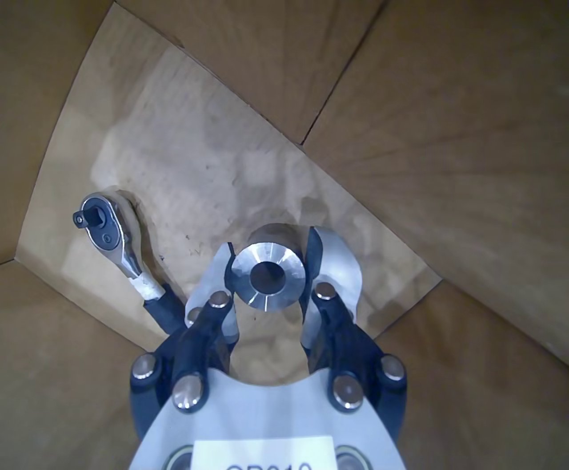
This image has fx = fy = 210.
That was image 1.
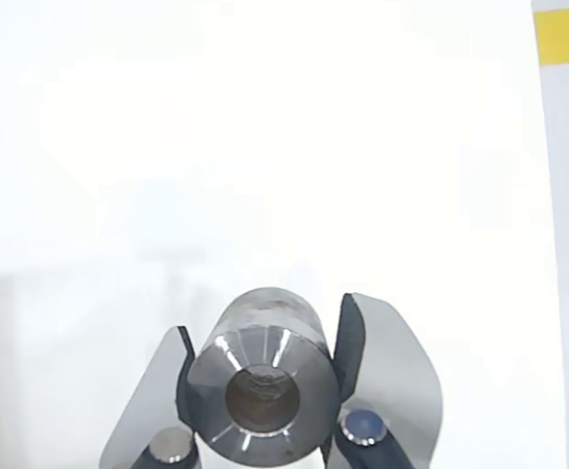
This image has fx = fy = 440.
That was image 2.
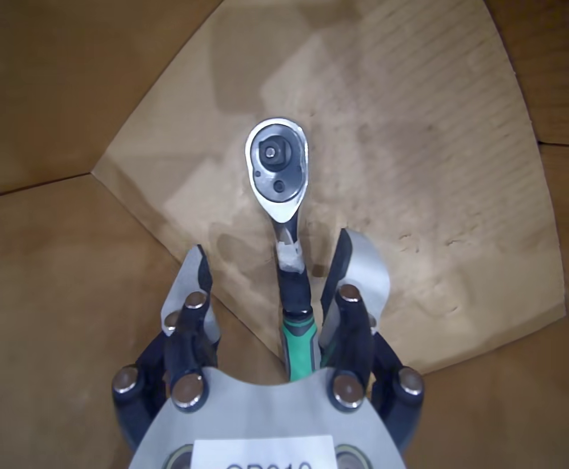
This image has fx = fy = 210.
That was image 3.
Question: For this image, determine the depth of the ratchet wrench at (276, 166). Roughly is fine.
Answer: 10 centimetres

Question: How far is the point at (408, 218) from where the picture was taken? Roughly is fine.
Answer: 12 centimetres

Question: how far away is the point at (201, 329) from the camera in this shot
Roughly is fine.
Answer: 8 centimetres

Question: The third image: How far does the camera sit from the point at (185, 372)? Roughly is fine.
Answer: 6 centimetres

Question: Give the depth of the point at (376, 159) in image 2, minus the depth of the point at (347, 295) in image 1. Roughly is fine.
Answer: 13 centimetres

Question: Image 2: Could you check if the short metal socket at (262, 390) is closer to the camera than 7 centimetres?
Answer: no

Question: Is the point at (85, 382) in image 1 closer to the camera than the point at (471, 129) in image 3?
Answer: no

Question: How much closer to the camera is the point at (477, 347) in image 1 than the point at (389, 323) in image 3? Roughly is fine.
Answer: 5 centimetres

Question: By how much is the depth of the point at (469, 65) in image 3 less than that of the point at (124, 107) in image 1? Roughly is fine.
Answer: 4 centimetres

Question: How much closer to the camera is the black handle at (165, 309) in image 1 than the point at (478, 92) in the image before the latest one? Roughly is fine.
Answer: 6 centimetres

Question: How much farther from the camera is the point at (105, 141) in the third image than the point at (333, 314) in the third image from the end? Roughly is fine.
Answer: 4 centimetres

